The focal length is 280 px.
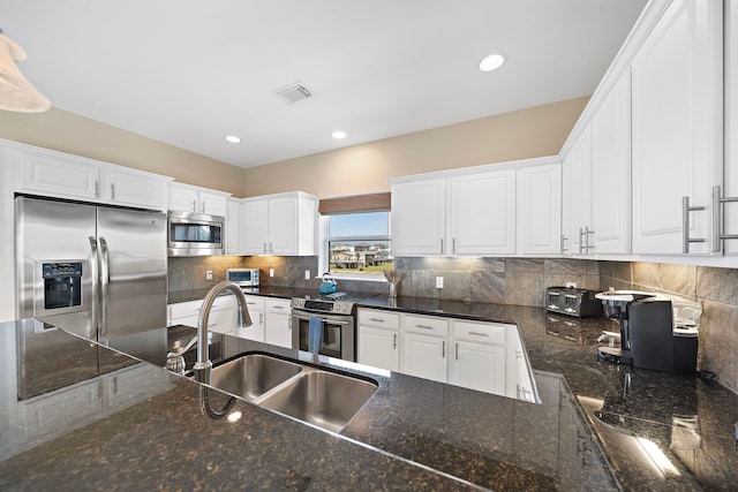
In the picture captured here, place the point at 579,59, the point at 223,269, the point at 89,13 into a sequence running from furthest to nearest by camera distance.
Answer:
1. the point at 223,269
2. the point at 579,59
3. the point at 89,13

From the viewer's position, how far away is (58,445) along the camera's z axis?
1.70ft

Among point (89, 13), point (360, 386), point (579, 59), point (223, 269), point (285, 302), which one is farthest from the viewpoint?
point (223, 269)

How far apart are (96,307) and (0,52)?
209cm

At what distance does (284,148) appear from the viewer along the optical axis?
12.4 ft

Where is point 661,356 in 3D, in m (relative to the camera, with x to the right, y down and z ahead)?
(1.27, 0.48, 1.21)

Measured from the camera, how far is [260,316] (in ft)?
11.4

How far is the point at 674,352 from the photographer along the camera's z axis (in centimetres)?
119

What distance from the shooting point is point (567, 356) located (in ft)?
4.63

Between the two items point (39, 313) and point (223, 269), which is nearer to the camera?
point (39, 313)

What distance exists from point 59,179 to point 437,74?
323cm

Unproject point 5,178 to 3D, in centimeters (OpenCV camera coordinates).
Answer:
(-270, -51, 207)

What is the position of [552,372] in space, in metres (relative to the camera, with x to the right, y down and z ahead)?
(0.81, 0.56, 1.23)

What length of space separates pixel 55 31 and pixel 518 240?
3684 millimetres

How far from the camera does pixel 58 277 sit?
2219 millimetres

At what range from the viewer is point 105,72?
7.18ft

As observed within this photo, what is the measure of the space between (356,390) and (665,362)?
133cm

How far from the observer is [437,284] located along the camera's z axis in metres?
3.09

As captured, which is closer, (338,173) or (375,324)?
(375,324)

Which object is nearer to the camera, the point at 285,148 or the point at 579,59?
the point at 579,59

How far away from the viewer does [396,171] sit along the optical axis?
11.2 ft

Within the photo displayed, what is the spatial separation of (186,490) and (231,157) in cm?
443

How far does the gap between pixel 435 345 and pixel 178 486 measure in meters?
2.24
